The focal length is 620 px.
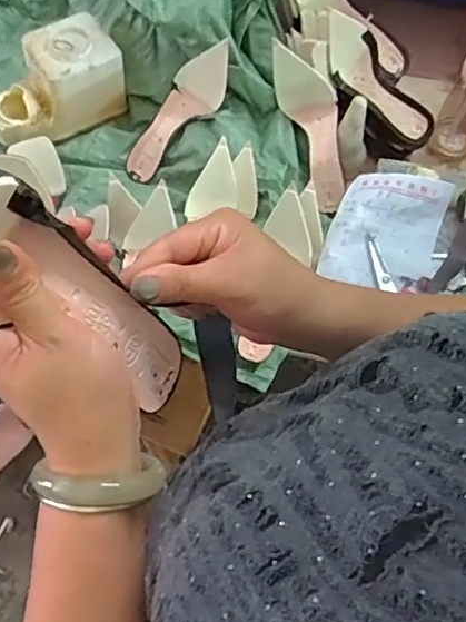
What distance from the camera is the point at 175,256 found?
0.355 meters

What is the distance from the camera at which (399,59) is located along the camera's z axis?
0.936 meters

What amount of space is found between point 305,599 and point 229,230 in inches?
8.05

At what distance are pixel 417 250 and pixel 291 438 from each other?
0.590m

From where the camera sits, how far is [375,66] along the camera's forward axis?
903 millimetres

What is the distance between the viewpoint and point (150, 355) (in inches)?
14.76

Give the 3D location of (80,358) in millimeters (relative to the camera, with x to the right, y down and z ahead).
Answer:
(-74, 23, 297)

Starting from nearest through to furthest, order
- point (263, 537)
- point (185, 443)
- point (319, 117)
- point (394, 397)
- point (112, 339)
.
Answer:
point (263, 537)
point (394, 397)
point (112, 339)
point (319, 117)
point (185, 443)

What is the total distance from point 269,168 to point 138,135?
0.683 feet

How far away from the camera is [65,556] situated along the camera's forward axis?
0.305 m

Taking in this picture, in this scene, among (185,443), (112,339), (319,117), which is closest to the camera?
(112,339)

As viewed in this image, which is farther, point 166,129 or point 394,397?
point 166,129

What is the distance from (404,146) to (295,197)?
0.226 m

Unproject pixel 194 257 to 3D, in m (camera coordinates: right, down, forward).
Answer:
(-0.023, -0.031, 0.359)

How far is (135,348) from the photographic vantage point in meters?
0.359

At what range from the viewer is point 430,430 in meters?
0.276

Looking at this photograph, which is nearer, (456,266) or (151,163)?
(456,266)

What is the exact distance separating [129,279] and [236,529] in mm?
143

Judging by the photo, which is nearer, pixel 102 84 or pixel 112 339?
pixel 112 339

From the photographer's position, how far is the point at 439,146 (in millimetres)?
951

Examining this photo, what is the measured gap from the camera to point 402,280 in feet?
2.733

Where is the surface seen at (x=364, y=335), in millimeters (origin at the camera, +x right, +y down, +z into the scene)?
(83, 16, 395)

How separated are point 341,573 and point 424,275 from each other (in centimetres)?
65.6
